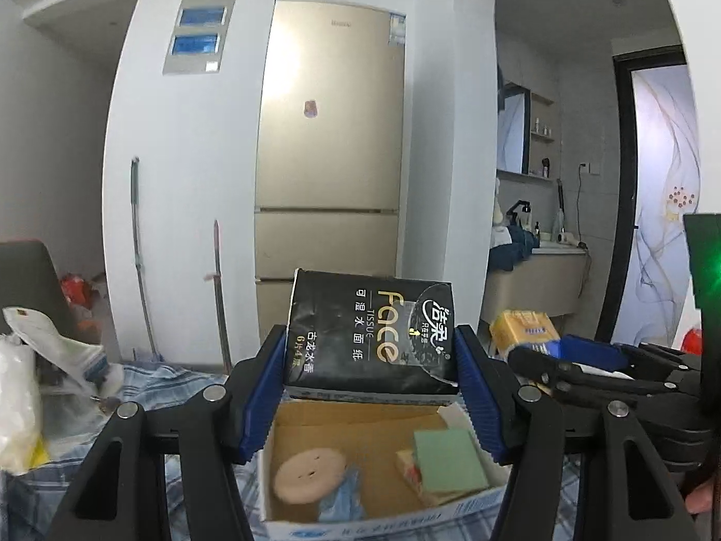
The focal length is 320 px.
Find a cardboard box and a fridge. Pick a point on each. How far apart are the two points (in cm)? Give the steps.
Cardboard box: at (367, 432), depth ≈ 35.5 cm
Fridge: at (333, 81), depth ≈ 100.9 cm
Offset across the image ≈ 82.8 cm
Depth offset = 100.9 - 35.5 = 65.4 cm
Total distance = √(offset across the image² + depth offset²) = √(82.8² + 65.4²) = 105.5 cm
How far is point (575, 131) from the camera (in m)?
1.822
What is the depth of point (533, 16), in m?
1.475
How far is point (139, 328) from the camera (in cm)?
138.0
